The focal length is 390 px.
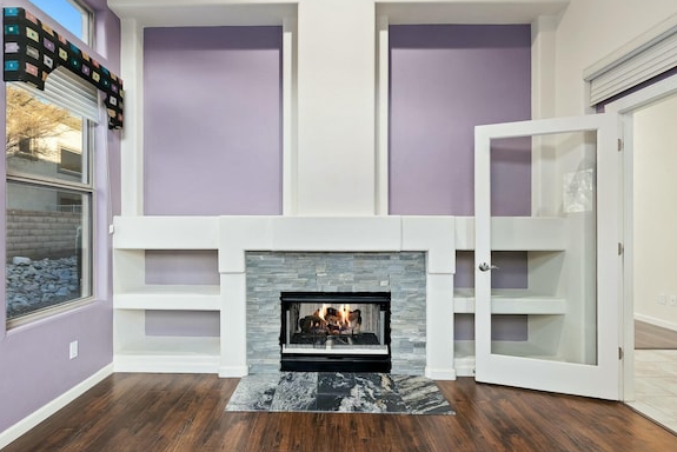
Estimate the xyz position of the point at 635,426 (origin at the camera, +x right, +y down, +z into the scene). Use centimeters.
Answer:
(177, 120, 230)

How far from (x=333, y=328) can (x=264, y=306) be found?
629 mm

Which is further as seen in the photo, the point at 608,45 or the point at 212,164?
the point at 212,164

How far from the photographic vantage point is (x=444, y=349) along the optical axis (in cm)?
304

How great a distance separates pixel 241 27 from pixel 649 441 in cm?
418

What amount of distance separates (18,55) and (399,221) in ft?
8.45

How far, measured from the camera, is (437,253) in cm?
303

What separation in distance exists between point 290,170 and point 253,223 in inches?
25.5

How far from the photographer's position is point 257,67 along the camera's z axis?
3.50 metres

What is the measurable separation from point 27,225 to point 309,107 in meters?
2.10

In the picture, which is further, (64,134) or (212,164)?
(212,164)

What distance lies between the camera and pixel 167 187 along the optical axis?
11.4 ft

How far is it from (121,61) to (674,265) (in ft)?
20.3

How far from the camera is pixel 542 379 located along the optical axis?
9.17ft

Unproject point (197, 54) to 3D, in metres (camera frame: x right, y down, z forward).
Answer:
(-1.27, -1.54, 3.52)

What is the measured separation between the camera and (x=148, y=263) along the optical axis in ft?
11.5

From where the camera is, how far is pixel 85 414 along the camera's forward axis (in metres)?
2.40

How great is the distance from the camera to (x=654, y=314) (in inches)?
188

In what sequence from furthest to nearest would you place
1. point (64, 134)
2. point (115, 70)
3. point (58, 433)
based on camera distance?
point (115, 70) > point (64, 134) > point (58, 433)

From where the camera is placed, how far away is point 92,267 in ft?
9.95

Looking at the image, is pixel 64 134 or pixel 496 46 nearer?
pixel 64 134

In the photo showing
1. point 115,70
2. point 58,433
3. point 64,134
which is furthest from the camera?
point 115,70

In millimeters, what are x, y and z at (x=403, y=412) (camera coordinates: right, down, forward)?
(411, 1185, 2435)
